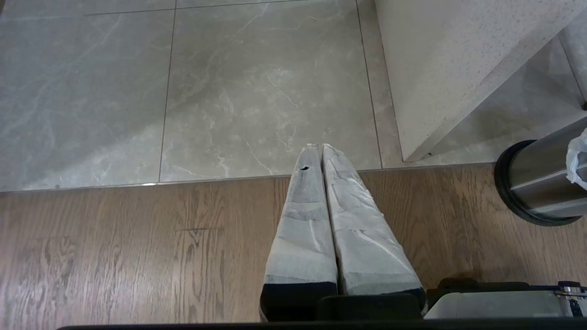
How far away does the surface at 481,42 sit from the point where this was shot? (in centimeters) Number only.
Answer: 44
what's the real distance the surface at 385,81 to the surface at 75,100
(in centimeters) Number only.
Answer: 95
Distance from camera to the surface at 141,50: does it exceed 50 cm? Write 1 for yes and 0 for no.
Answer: 1
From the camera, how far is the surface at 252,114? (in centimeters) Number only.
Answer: 88
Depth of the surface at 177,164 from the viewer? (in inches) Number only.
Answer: 33
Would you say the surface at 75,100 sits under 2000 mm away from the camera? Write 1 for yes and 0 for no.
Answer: 1
